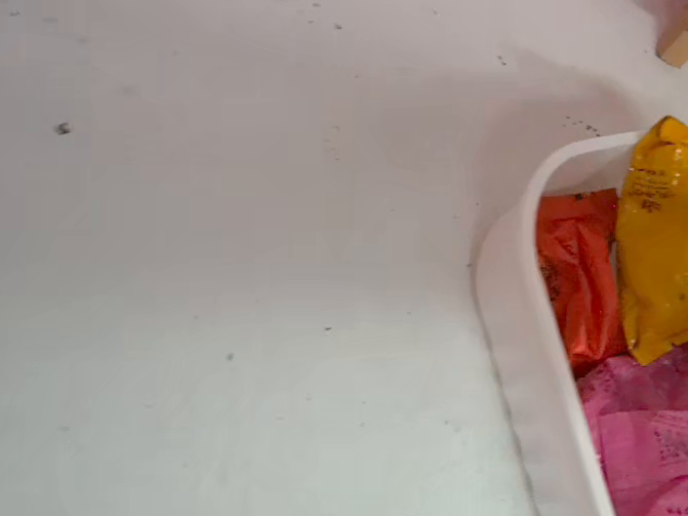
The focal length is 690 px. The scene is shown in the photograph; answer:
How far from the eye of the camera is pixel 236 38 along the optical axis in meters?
0.319

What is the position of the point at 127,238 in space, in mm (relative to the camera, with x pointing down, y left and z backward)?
(-8, 70, -286)

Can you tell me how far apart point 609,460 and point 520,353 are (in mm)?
57

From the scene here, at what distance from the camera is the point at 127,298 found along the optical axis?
281 mm

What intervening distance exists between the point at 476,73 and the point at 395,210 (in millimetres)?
91

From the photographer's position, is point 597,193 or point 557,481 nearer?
point 557,481

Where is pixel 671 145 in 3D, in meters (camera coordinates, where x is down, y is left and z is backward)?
(-0.048, -0.150, -0.293)

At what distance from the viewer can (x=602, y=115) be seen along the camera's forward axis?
0.380 m

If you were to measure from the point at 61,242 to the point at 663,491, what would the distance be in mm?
234

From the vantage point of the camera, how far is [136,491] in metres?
0.267

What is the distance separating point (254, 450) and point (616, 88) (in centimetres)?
27.2

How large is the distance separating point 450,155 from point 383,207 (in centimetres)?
4.5

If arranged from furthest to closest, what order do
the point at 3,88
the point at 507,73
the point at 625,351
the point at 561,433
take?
the point at 507,73, the point at 625,351, the point at 3,88, the point at 561,433

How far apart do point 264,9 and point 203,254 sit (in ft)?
0.356

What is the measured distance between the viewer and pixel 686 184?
0.942 feet

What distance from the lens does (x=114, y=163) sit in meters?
0.291

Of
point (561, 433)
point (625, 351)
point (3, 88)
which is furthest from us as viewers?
point (625, 351)

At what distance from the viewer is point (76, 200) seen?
0.284 meters

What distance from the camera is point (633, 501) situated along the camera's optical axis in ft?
0.872

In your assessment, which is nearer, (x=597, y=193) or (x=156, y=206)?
(x=156, y=206)

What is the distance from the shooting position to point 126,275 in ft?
0.925

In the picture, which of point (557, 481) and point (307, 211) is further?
point (307, 211)

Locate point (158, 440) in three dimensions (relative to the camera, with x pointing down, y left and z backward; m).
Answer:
(0.055, 0.055, -0.272)
